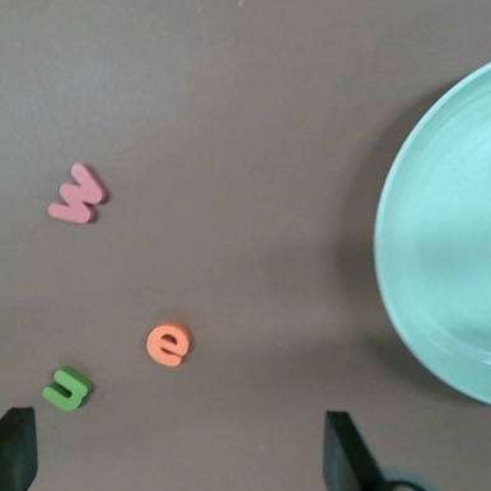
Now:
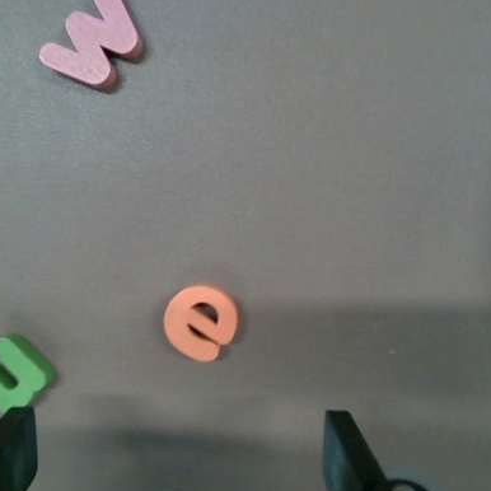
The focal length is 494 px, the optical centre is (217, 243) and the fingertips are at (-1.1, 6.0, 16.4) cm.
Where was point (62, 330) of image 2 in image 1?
[91, 359]
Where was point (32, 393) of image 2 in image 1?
[81, 398]
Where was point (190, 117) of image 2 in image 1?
[141, 232]
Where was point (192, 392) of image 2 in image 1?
[169, 385]
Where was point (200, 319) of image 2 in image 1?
[167, 343]
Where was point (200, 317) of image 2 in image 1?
[167, 342]
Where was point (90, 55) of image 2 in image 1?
[77, 207]
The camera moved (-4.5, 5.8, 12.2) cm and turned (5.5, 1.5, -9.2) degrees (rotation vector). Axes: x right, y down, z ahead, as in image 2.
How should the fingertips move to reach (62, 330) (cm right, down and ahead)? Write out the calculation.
In image 1: (91, 359)
Lens distortion: small
Corrected for the turn = (91, 359) rotated by (-5.5, -1.5, 9.2) degrees = (52, 388)
Shift in y = 388 - 330 = 58 px
Pixels from centre = 388 - 243 = 145 px
Depth = (focal length · move down - pixels from centre · move ahead) / shift = (494 · 5.8 - 145 · 12.2) / 58 = (2865.2 - 1769) / 58 = 1096.2 / 58 = 18.9 cm
Right of the camera = (x - centre x) · depth / focal length = (62 - 217) · 18.9 / 494 = -5.9 cm
Down from the camera = (y - centre y) · depth / focal length = (330 - 243) · 18.9 / 494 = 3.3 cm
Offset = (right, down, depth) - fingertips = (-5.9, 3.3, 18.9) - (-1.1, 6.0, 16.4) = (-4.8, -2.7, 2.5) cm
Between the fingers? no
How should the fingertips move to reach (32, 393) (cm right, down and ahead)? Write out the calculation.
In image 1: (81, 398)
Lens distortion: small
Corrected for the turn = (81, 398) rotated by (-5.5, -1.5, 9.2) degrees = (34, 427)
Shift in y = 427 - 393 = 34 px
Pixels from centre = 427 - 243 = 184 px
Depth = (focal length · move down - pixels from centre · move ahead) / shift = (494 · 5.8 - 184 · 12.2) / 34 = (2865.2 - 2244.8) / 34 = 620.4 / 34 = 18.2 cm
Right of the camera = (x - centre x) · depth / focal length = (32 - 217) · 18.2 / 494 = -6.8 cm
Down from the camera = (y - centre y) · depth / focal length = (393 - 243) · 18.2 / 494 = 5.5 cm
Offset = (right, down, depth) - fingertips = (-6.8, 5.5, 18.2) - (-1.1, 6.0, 16.4) = (-5.7, -0.5, 1.8) cm
Between the fingers? no
